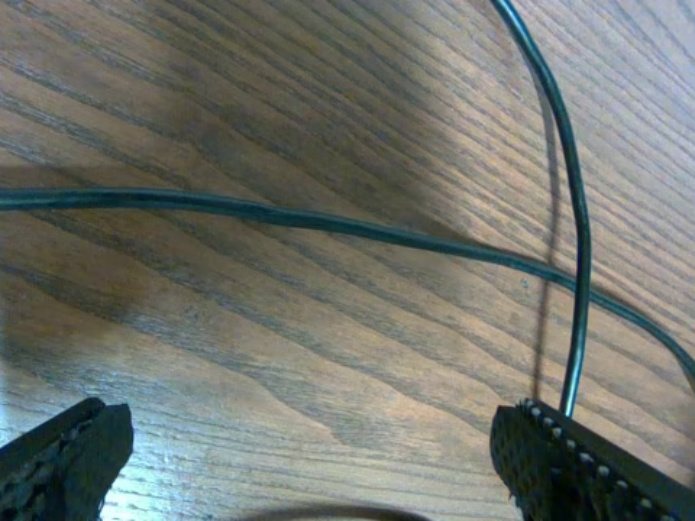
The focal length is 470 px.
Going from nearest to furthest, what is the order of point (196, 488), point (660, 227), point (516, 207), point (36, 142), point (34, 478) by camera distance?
point (34, 478) < point (36, 142) < point (196, 488) < point (516, 207) < point (660, 227)

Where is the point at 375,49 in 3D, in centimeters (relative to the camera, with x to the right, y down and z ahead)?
(0.8, -6.6, 14.7)

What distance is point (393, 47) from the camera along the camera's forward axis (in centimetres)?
15.0

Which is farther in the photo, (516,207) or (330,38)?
(516,207)

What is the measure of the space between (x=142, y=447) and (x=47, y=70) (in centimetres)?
9.8

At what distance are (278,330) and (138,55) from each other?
0.08 meters

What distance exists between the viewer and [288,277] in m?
0.14

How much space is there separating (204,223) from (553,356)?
0.486 ft

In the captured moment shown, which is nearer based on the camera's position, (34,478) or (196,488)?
(34,478)

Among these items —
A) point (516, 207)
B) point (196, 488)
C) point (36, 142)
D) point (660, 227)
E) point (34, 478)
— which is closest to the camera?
point (34, 478)

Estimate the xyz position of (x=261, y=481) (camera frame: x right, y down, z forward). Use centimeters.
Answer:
(-2.6, 6.6, 13.9)

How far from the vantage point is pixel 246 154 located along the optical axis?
13.0 centimetres

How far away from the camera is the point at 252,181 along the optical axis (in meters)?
0.13

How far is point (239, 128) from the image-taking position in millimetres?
129

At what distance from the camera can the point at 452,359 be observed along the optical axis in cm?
17.0

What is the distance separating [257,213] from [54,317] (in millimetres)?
58

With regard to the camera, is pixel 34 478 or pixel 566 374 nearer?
pixel 34 478

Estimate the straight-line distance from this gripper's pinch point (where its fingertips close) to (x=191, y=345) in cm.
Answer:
4.8

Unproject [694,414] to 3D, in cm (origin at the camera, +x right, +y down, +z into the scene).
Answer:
(17.4, 7.8, 24.8)

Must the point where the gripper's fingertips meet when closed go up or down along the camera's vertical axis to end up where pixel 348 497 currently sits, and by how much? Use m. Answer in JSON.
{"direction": "down", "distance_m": 0.044}

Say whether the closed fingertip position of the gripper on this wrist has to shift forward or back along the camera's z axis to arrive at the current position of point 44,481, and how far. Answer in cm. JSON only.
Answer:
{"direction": "back", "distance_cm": 2.5}

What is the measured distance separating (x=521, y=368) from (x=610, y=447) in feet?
0.38

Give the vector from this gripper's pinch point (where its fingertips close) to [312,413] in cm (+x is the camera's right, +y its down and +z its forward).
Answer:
(-0.4, 1.4, 5.0)

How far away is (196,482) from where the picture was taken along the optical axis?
12.9 cm

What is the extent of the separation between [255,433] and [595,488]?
0.303 ft

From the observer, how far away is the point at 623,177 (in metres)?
0.21

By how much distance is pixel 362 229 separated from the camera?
0.488 feet
